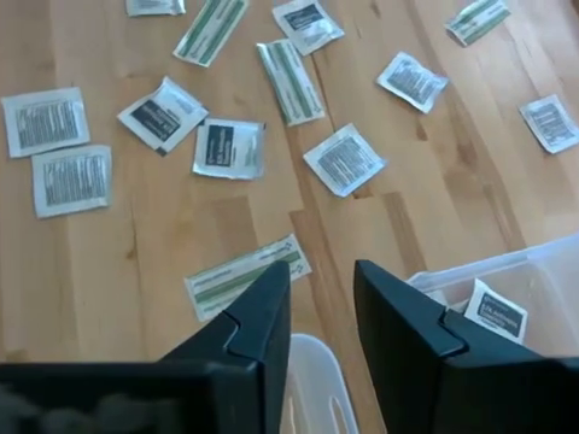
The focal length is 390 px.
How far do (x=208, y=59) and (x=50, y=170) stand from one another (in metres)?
0.16

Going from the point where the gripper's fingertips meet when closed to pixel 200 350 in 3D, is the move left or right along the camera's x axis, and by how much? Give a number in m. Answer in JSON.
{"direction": "left", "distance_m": 0.025}

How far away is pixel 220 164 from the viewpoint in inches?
12.51

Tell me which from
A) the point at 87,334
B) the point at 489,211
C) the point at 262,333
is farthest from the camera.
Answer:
the point at 489,211

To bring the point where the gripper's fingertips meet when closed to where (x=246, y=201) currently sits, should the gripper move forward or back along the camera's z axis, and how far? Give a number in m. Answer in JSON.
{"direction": "forward", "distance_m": 0.203}

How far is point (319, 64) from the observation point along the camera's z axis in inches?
14.36

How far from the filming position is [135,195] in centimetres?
30.0

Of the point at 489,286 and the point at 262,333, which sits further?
the point at 489,286

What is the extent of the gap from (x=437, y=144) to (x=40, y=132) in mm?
333

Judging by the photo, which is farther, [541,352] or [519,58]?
[519,58]

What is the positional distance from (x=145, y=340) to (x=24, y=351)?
7.5cm

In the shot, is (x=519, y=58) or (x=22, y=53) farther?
(x=519, y=58)

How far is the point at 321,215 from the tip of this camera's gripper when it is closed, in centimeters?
21.1

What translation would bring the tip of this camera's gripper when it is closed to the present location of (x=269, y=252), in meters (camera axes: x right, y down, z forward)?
(-0.027, 0.010, 0.193)

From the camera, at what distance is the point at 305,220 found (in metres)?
0.32

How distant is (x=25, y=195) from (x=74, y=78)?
10.5cm

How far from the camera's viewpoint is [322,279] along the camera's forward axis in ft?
0.99

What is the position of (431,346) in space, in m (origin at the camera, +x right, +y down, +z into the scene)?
(0.023, 0.021, 0.063)

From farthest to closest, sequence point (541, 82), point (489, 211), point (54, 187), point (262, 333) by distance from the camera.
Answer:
point (541, 82) > point (489, 211) > point (54, 187) > point (262, 333)

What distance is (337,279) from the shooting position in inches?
12.01

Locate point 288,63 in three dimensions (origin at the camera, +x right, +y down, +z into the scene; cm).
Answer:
(0.0, -14.1, 35.9)

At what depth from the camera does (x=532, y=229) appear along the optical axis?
34.7 centimetres

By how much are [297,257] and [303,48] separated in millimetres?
200

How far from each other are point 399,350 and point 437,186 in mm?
296

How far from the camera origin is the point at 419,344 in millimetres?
67

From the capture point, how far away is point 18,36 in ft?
1.06

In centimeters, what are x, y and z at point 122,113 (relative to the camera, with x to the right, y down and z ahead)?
(-13.5, -8.3, 31.7)
